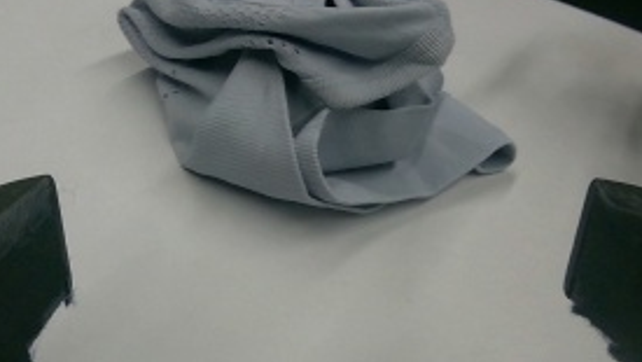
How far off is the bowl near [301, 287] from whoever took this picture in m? not in the image
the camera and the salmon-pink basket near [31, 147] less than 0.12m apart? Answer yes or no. salmon-pink basket not found
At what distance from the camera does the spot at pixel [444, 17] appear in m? 0.195
